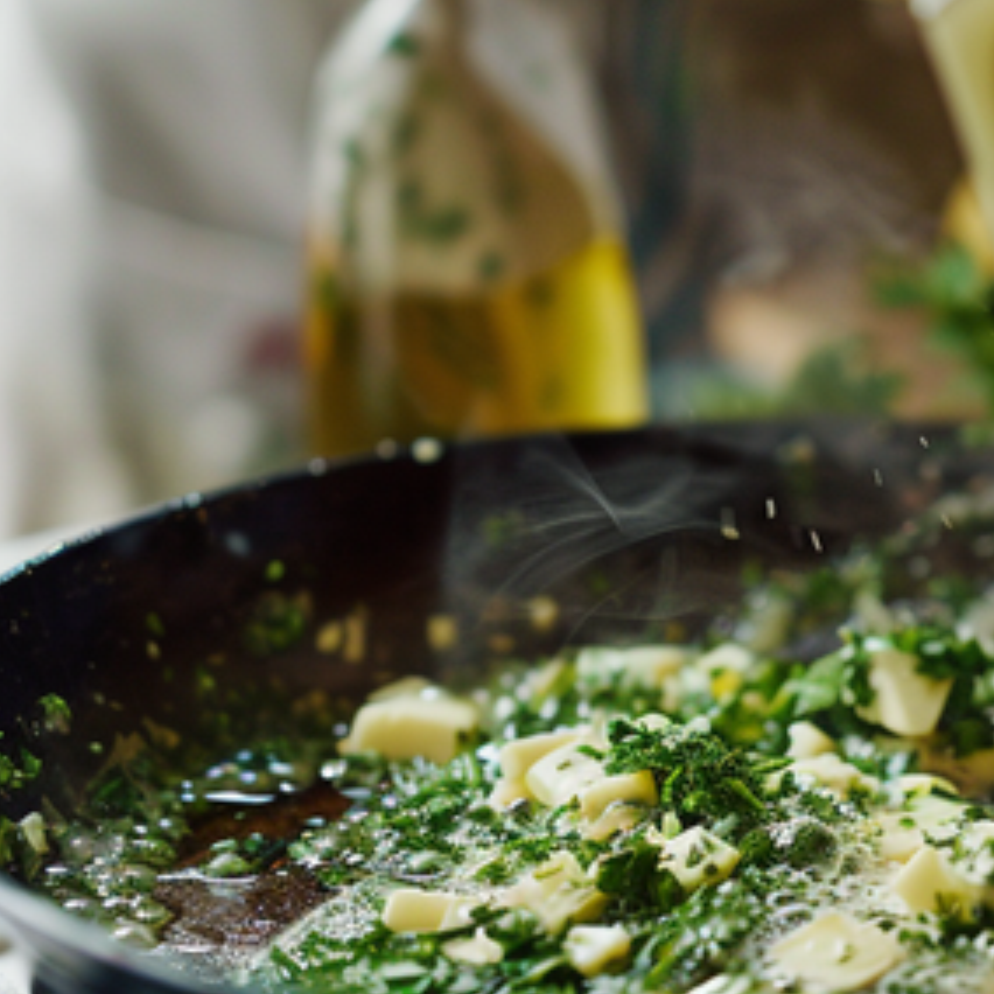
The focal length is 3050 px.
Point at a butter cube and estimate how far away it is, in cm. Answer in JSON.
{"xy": [838, 953], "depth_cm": 48.5}
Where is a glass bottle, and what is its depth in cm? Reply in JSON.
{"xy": [460, 204], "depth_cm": 74.2}
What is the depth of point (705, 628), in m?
0.632
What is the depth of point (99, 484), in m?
0.944
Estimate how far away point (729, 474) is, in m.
0.636
